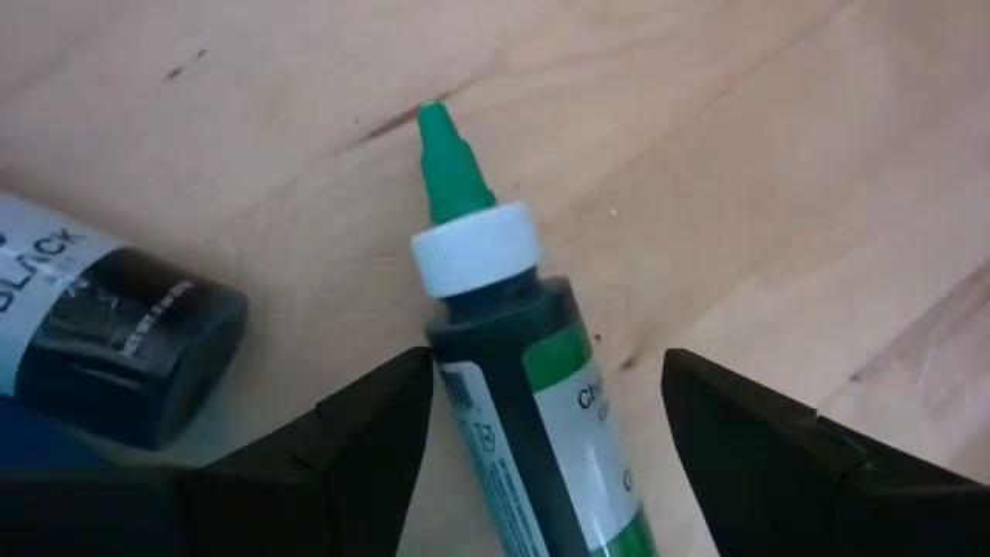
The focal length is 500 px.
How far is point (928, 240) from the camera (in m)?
0.163
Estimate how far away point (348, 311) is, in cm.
12.7
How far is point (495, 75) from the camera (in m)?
0.130
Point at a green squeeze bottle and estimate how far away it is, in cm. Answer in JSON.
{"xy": [520, 373], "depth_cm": 9.8}
